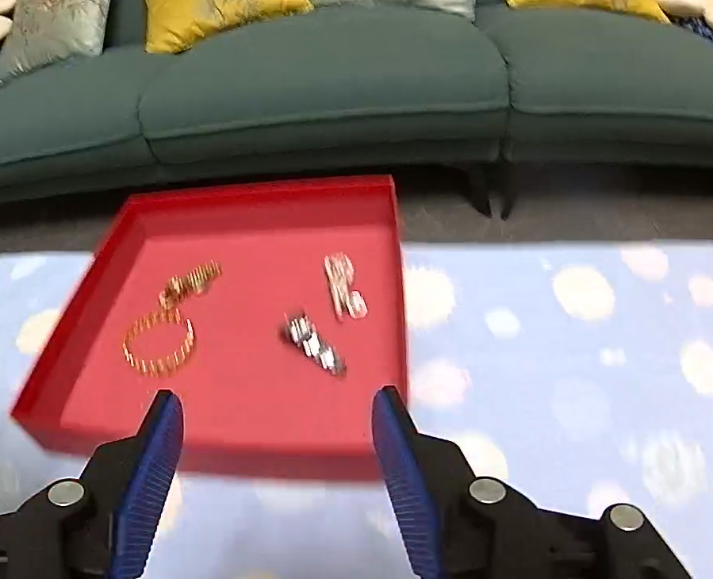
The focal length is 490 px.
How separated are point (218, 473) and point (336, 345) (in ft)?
0.395

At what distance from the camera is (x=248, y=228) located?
42.3cm

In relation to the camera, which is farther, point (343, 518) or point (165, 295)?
point (165, 295)

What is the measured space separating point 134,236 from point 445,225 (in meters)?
0.752

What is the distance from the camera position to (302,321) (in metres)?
0.326

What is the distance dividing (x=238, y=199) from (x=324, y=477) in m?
0.251

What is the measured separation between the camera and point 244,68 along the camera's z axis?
2.762ft

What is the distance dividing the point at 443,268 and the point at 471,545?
0.318 meters

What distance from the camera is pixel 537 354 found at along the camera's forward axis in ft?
1.028

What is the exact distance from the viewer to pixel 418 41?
84.2 cm

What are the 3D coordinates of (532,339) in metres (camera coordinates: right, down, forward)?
(0.123, 0.035, 0.324)

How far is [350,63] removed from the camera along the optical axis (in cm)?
81.3

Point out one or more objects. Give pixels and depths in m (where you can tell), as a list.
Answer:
- gold clip [189, 281]: 0.380 m
- gold bangle [160, 345]
- red tray [85, 343]: 0.327 m

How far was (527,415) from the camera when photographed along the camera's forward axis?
282 mm

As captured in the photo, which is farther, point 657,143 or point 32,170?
point 32,170

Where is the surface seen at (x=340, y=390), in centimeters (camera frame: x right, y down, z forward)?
(-0.9, 6.4, 30.6)

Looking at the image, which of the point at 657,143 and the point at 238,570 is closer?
the point at 238,570

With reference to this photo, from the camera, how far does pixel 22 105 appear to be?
89.0 cm
